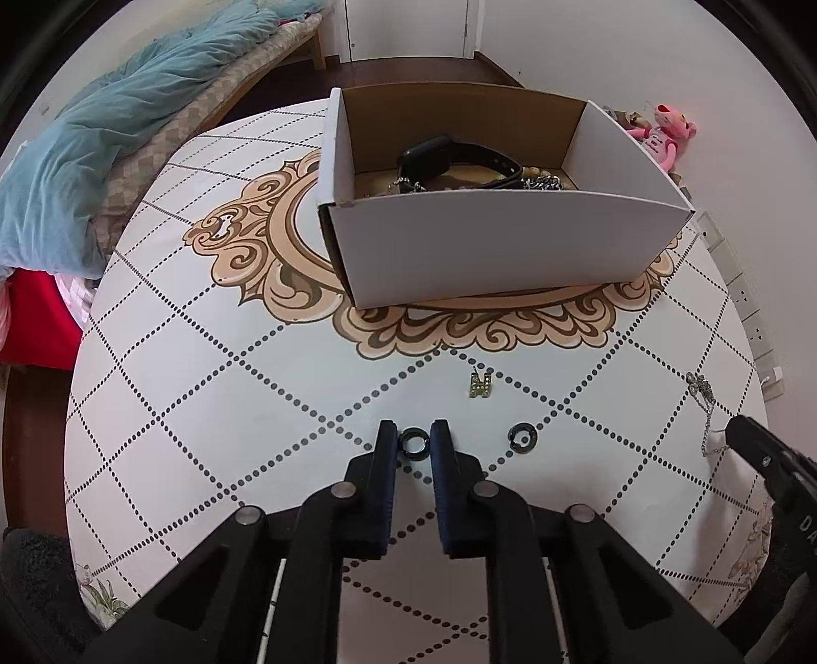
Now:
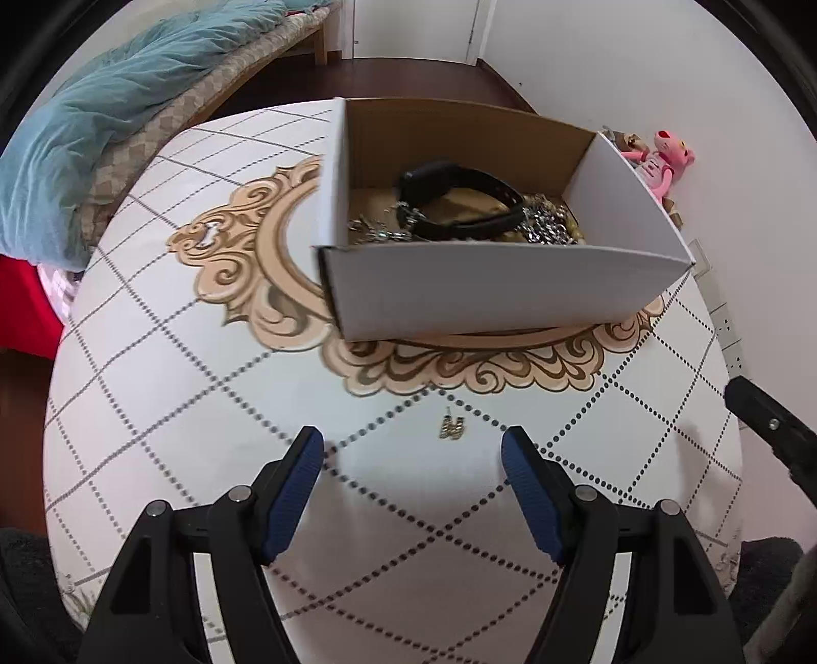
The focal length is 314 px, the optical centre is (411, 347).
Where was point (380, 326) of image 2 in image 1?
[387, 288]
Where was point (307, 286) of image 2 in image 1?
[318, 263]
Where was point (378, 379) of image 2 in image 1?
[389, 342]
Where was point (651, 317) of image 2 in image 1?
[661, 277]
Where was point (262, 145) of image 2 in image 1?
[268, 144]
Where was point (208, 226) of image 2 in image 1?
[222, 219]
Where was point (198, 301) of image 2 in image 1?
[215, 285]
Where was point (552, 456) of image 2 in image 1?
[569, 413]
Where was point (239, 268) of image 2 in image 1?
[252, 253]
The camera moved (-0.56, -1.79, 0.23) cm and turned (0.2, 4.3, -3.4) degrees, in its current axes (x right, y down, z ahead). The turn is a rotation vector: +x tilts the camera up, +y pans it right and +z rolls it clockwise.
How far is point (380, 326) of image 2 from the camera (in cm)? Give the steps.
Same point in image 1: (387, 288)
Lens distortion: small
With the camera's turn undone = (387, 288) rotated by (-0.2, -4.3, 3.4) degrees = (367, 287)
Parallax in y = 287 - 326 = -39 px
Pixels from centre = 287 - 347 = -60 px
Depth = (focal length * move down - pixels from centre * move ahead) / parallax = (314 * (-1.79) - (-60) * 0.23) / (-39) = (-562.06 - (-13.8)) / (-39) = -548.26 / (-39) = 14.1 cm
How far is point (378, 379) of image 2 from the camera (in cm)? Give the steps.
Same point in image 1: (389, 342)
Lens distortion: small
With the camera's turn undone = (389, 342) rotated by (-0.2, -4.3, 3.4) degrees = (365, 341)
Parallax in y = 341 - 379 = -38 px
Pixels from centre = 341 - 347 = -6 px
Depth = (focal length * move down - pixels from centre * move ahead) / parallax = (314 * (-1.79) - (-6) * 0.23) / (-38) = (-562.06 - (-1.38)) / (-38) = -560.68 / (-38) = 14.8 cm
